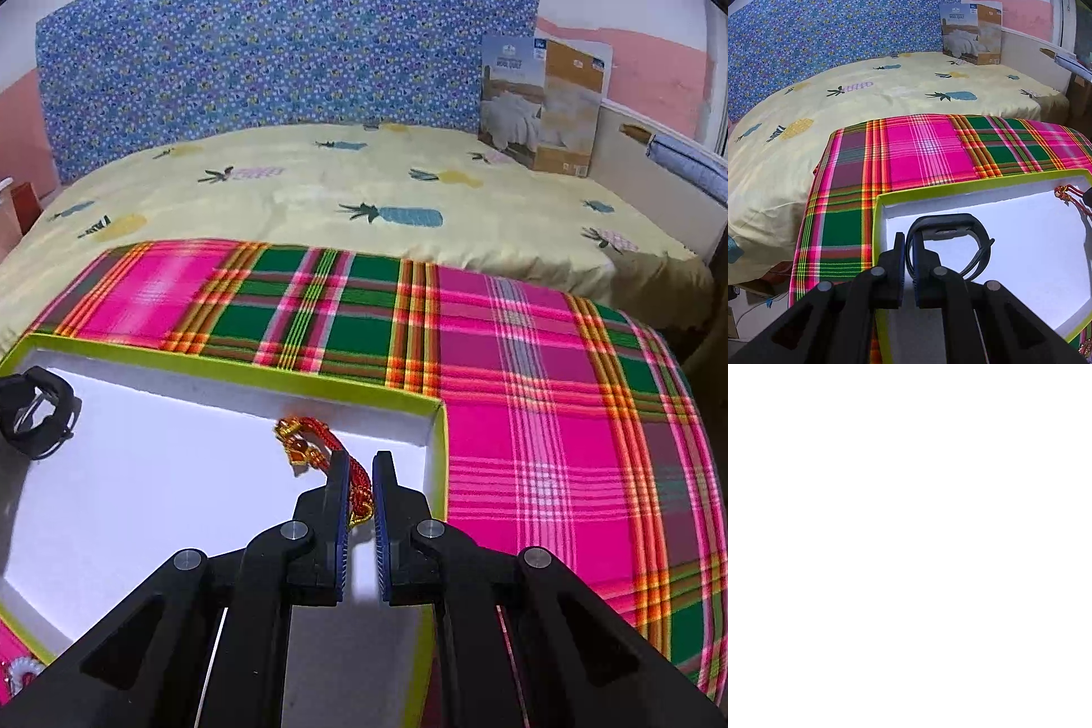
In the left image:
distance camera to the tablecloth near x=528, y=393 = 18.5 cm
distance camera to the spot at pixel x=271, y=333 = 20.8 cm
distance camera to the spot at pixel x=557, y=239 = 52.5 cm
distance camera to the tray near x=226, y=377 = 15.1 cm
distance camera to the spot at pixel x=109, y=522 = 11.6 cm
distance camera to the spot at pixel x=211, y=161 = 77.1 cm
